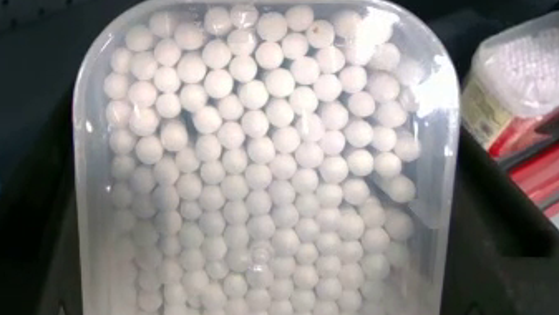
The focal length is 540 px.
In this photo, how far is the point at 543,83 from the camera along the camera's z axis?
1.197 ft

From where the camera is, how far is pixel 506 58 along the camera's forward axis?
0.370 m

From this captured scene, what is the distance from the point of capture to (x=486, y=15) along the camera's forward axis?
0.516 metres

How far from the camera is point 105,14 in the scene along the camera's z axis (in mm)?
453

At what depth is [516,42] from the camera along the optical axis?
1.230 feet

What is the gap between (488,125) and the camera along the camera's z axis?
1.244 ft
